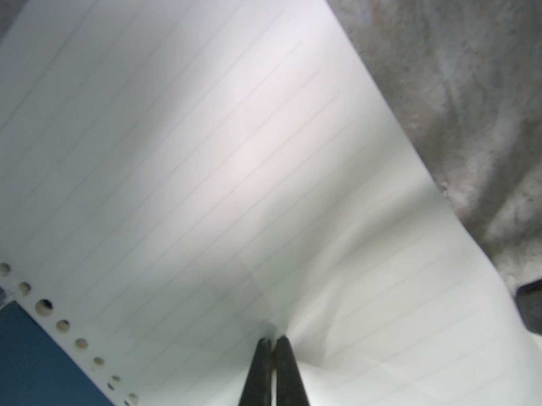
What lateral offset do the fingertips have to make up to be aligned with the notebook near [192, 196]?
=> Should be 0.027 m left.
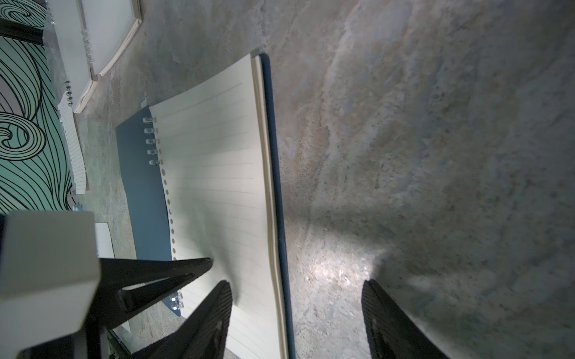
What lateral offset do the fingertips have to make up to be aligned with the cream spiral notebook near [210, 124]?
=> Should be 0.066 m left.
